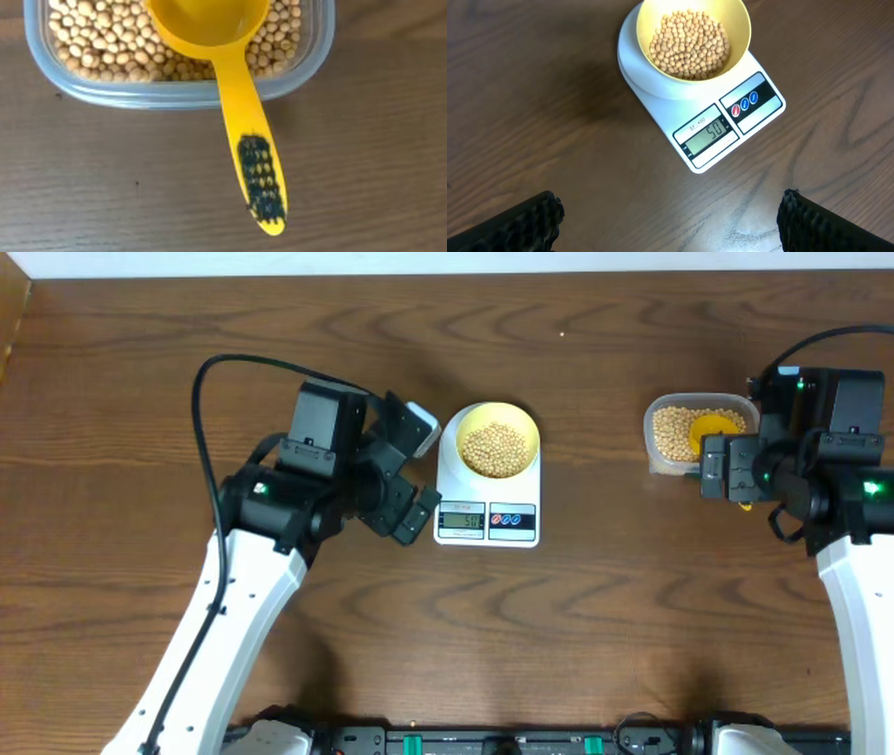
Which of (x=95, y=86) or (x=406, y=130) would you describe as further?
(x=406, y=130)

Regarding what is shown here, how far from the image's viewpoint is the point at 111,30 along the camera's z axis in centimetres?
26.1

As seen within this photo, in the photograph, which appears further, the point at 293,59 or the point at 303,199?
the point at 303,199

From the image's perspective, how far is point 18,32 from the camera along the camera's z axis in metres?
0.302

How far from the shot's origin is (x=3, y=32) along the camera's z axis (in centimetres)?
30.1

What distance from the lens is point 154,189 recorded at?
1.031ft

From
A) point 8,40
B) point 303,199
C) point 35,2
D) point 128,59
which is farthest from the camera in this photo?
point 303,199

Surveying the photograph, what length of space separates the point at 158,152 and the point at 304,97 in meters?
0.105

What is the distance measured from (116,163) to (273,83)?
119 mm

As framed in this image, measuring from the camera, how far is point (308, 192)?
330mm

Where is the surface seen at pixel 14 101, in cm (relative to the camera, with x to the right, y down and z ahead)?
(-13.2, -1.5, 30.1)

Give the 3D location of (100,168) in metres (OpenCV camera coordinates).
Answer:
(-0.078, 0.027, 0.309)

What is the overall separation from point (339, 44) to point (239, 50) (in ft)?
0.388

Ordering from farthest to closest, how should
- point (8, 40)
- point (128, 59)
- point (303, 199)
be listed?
point (303, 199)
point (8, 40)
point (128, 59)

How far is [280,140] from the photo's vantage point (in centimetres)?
32.9

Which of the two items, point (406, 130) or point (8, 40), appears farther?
point (406, 130)

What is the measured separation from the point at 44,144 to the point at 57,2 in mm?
99

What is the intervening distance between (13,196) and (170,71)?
0.130 meters

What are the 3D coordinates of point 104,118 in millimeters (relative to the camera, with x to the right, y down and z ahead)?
(-76, -5, 311)

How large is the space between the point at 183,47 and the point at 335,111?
13.2 centimetres

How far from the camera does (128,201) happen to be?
311mm

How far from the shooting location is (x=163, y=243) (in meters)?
0.314

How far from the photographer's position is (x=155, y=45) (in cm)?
26.7
